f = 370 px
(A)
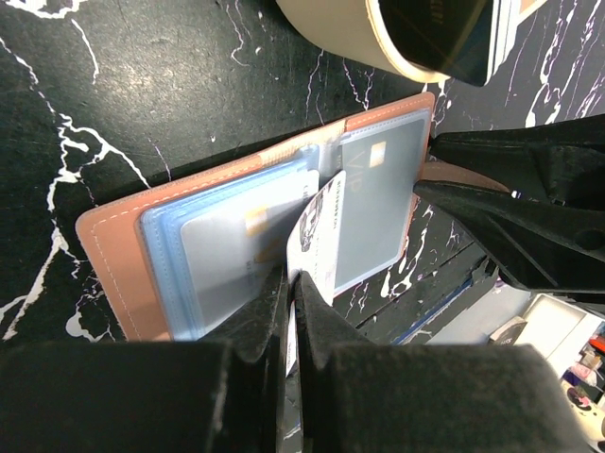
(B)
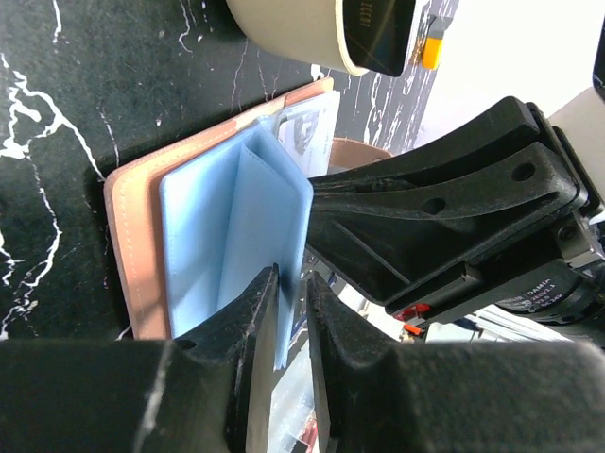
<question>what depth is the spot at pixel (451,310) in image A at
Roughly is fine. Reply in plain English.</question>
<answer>Somewhere near 39 cm.</answer>
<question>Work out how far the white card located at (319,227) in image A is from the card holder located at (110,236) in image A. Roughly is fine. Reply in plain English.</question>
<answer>Around 8 cm, point to point.</answer>
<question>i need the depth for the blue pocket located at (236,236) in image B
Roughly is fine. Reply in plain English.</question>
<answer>I'd say 16 cm.</answer>
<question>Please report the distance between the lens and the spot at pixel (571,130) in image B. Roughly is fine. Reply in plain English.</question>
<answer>15 cm from the camera.</answer>
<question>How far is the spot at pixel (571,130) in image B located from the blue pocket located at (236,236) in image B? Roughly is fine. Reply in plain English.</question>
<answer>The distance is about 15 cm.</answer>
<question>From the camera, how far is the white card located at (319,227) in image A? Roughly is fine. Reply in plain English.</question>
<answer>Around 16 cm.</answer>
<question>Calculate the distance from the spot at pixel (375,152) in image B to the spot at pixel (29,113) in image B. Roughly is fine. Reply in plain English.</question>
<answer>Around 19 cm, point to point.</answer>
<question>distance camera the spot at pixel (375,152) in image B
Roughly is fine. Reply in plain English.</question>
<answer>24 cm.</answer>
